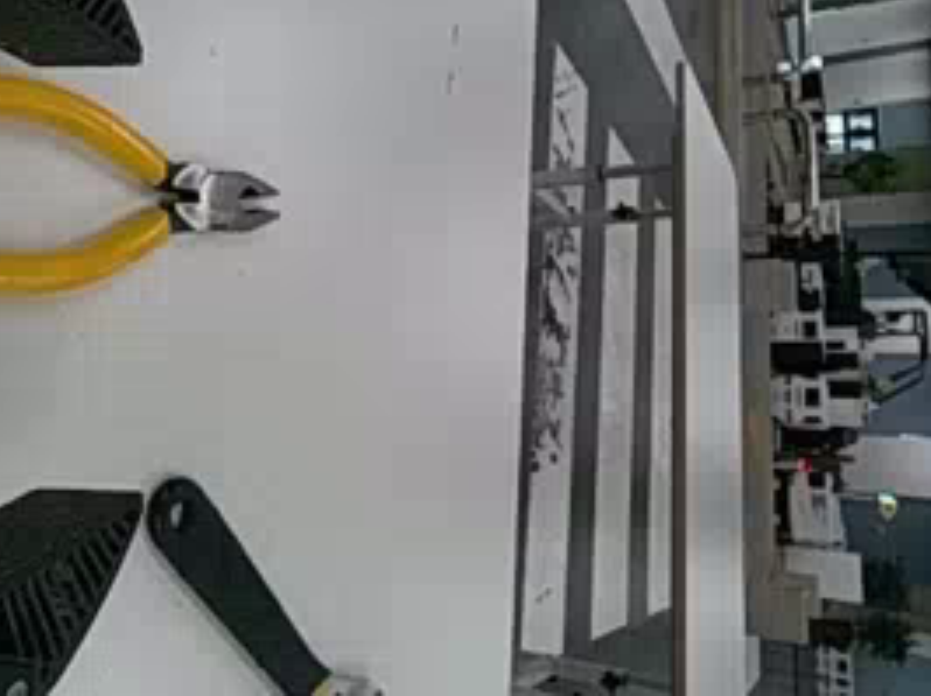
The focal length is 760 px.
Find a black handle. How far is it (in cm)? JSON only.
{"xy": [190, 533], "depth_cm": 27.3}
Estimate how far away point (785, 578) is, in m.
6.866
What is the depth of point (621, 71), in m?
3.853
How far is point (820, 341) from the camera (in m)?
8.418
